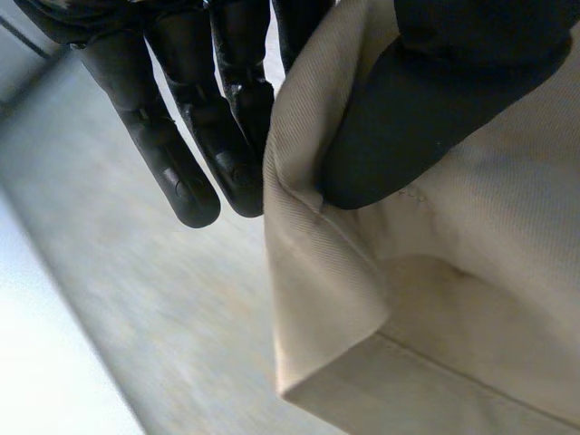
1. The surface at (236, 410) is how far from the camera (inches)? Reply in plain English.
Seen from the camera, the surface at (236, 410) lies at a depth of 25.2in.
